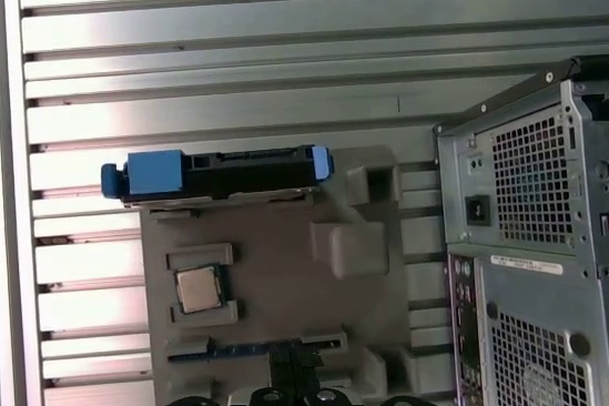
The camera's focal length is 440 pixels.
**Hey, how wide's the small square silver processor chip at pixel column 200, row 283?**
35 mm

